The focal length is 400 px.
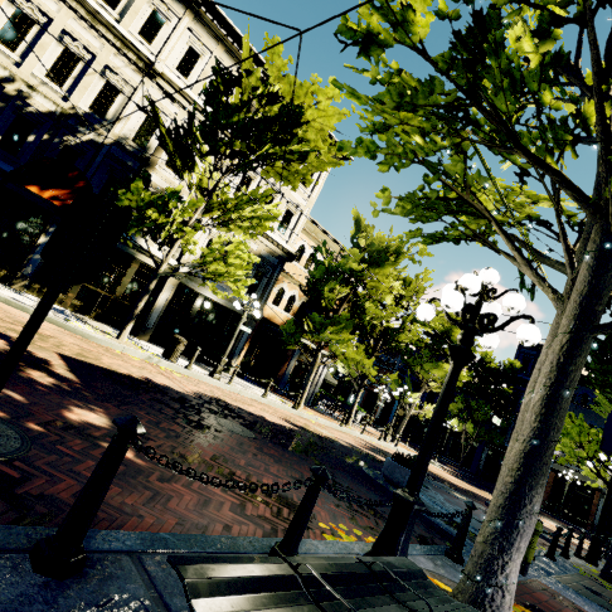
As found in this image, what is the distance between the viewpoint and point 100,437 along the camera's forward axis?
498 cm

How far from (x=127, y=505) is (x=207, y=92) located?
14.0 meters

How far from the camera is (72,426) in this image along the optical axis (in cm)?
492

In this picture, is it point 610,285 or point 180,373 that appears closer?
point 610,285

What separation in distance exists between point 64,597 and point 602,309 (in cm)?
515

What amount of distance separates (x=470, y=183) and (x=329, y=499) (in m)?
5.61

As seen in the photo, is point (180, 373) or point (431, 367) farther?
point (431, 367)

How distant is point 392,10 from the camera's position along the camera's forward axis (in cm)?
408

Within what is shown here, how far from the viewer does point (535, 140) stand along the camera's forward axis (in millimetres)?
4787

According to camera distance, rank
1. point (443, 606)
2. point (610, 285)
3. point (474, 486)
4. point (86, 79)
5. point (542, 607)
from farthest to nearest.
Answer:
point (474, 486), point (86, 79), point (542, 607), point (610, 285), point (443, 606)

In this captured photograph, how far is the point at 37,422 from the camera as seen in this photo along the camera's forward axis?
4.54 metres

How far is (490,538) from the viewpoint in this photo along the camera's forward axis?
15.0 feet

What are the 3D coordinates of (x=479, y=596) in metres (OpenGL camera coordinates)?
(1.77, -2.95, -4.39)

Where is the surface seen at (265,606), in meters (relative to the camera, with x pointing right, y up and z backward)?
(-0.19, -1.38, -1.97)

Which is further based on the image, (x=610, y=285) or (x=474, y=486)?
(x=474, y=486)

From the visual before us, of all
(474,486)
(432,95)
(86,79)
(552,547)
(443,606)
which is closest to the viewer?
(443,606)

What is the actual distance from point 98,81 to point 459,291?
16437 mm

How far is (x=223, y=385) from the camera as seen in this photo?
15.4 m

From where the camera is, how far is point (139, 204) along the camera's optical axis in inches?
473

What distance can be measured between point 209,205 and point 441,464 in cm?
2743

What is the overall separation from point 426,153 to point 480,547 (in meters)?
5.19

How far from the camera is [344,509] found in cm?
698

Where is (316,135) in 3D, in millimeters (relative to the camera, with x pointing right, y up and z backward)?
(374, 6194, -14109)
